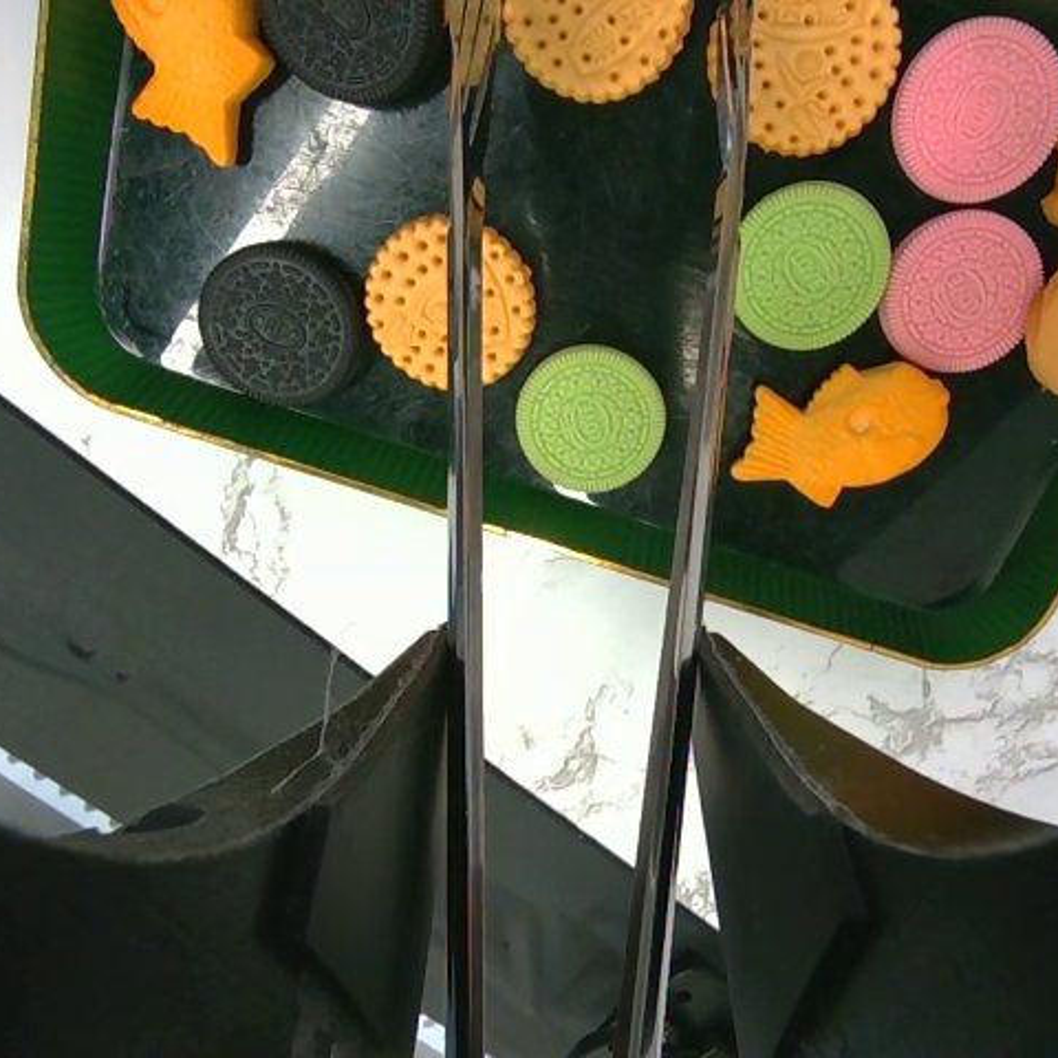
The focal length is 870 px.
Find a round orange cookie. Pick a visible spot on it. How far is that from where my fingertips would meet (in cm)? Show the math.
Where the fingertips would meet: pixel (571, 651), depth ≈ 14.9 cm
Round orange cookie: pixel (598, 34), depth ≈ 21.5 cm
Ahead = object depth - fingertip depth = 21.5 - 14.9 = 6.6 cm
Right of the fingertips ≈ 0.6 cm
Down from the fingertips ≈ -14.6 cm
Straight-line distance = √(ahead² + right² + down²) = √(6.6² + 0.6² + (-14.6)²) = 16.0 cm
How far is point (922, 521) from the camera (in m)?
0.273
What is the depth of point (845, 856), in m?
0.061
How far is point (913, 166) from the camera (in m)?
0.229
